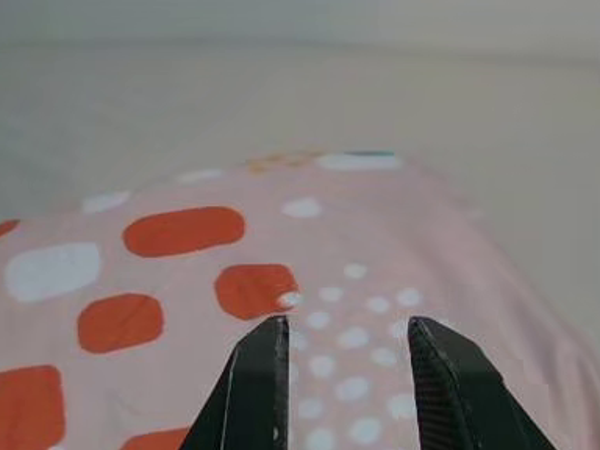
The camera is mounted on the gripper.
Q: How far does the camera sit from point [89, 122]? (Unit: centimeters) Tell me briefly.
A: Seen from the camera, point [89, 122] lies at a depth of 78.1cm.
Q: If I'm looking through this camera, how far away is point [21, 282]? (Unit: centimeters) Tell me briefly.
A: Point [21, 282] lies at roughly 35.2cm from the camera.
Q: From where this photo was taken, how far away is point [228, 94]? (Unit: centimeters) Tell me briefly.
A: From where the picture was taken, point [228, 94] is about 80.6cm away.
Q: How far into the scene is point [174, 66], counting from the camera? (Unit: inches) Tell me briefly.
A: The camera sees point [174, 66] at a depth of 33.7in.
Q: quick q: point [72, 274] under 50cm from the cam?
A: yes
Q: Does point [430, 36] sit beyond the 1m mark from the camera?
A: no
